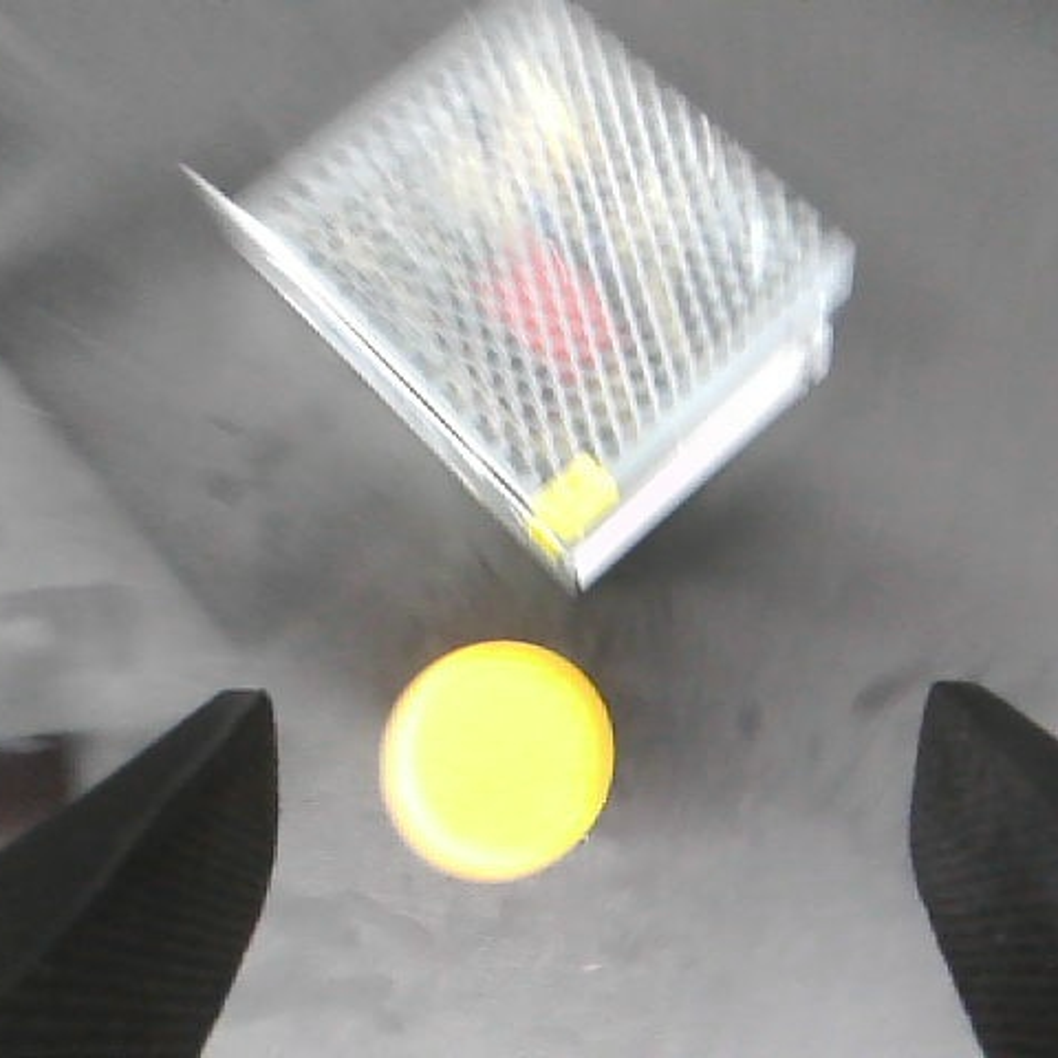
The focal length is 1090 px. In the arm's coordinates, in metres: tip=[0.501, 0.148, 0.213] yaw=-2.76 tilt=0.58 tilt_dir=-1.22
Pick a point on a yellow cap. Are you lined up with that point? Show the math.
Yellow cap: at (497, 743)
Where the gripper would land: (582, 752)
Offset right in the picture ≈ -0.015 m
Offset up in the picture ≈ 0.001 m
Picture right, in the arm's axes = (cos(yaw), sin(yaw)) = (cos(-2.76), sin(-2.76)) = (-0.928, -0.372)
Picture up, in the arm's axes = (-sin(yaw), cos(yaw)) = (0.372, -0.928)
Move = offset right × picture right + offset up × picture up = -0.015 × (-0.928, -0.372) + 0.001 × (0.372, -0.928) = (0.014, 0.005) m
Target = tip + move = (0.501, 0.148) + (0.014, 0.005) = (0.515, 0.153) m
Distance to move = √(0.014² + 0.005²) = 0.015 m
Lined up (within 0.02 m)? 0.015 < 0.02, so yes
